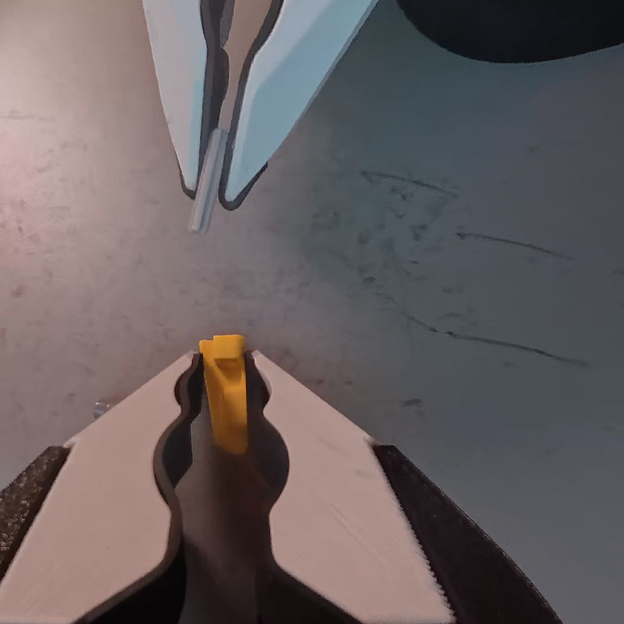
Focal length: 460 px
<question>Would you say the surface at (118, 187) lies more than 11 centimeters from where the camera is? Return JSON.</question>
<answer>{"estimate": true}</answer>
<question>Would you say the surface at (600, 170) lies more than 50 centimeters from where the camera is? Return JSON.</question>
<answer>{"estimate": false}</answer>
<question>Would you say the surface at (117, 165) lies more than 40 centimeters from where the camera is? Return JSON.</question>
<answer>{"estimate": false}</answer>
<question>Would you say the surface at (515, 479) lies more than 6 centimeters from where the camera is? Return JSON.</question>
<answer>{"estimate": true}</answer>
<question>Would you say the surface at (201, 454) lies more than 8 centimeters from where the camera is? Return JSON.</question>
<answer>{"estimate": true}</answer>
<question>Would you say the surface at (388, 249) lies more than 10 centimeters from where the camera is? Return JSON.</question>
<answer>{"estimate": true}</answer>
